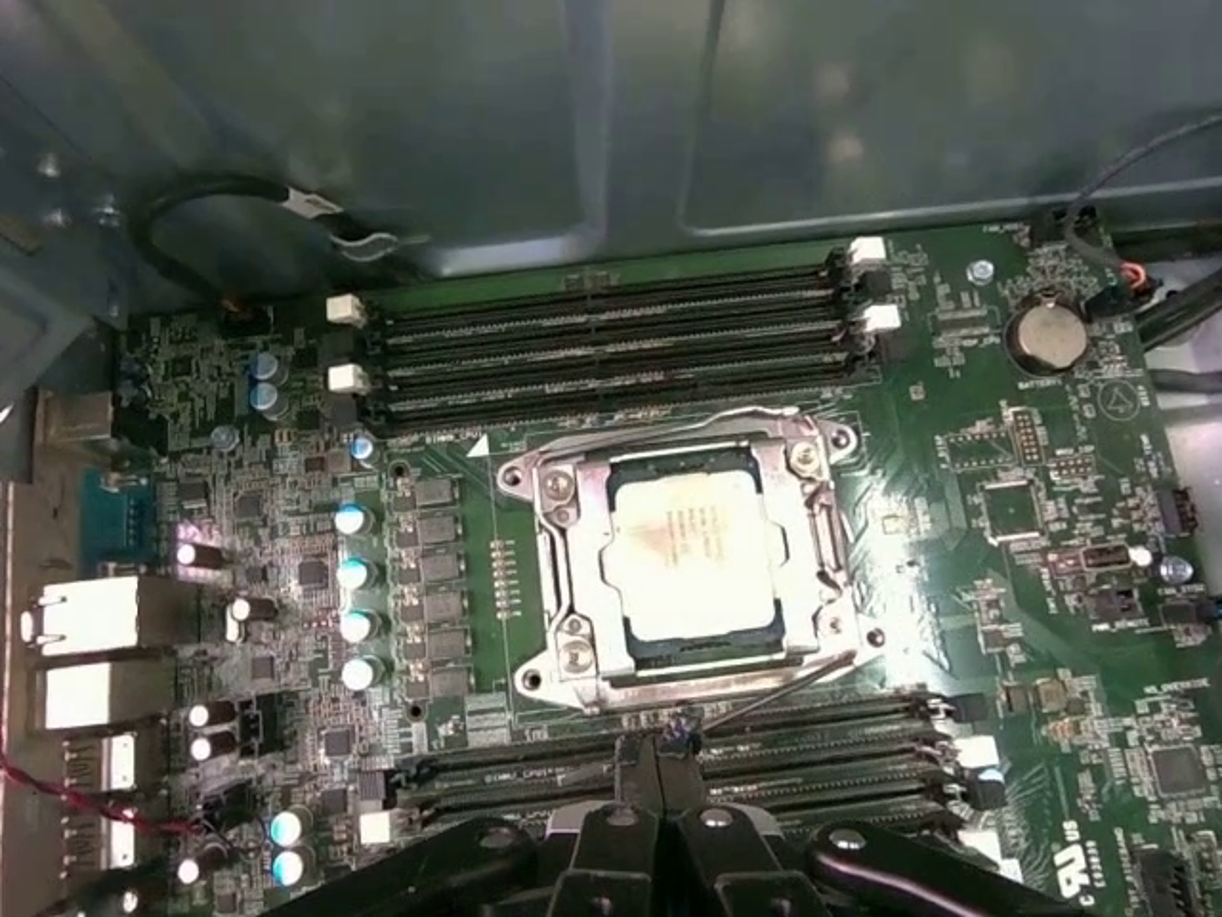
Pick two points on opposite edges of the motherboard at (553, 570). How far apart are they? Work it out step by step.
Actual span ≈ 30.6 cm
Edges: (84, 571), (1198, 569)
Span in pixels = √((1198 - 84)² + (571 - 569)²) = 1114 px
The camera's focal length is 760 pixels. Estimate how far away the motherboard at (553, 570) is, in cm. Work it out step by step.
Depth = focal length × actual span / span in pixels = 760 × 30.6 / 1114 = 20.9 cm
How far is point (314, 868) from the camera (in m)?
0.19
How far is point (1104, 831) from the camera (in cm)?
19.8
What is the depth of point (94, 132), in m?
0.15
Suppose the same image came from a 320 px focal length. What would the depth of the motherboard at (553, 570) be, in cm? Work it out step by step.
Depth = focal length × actual span / span in pixels = 320 × 30.6 / 1114 = 8.8 cm
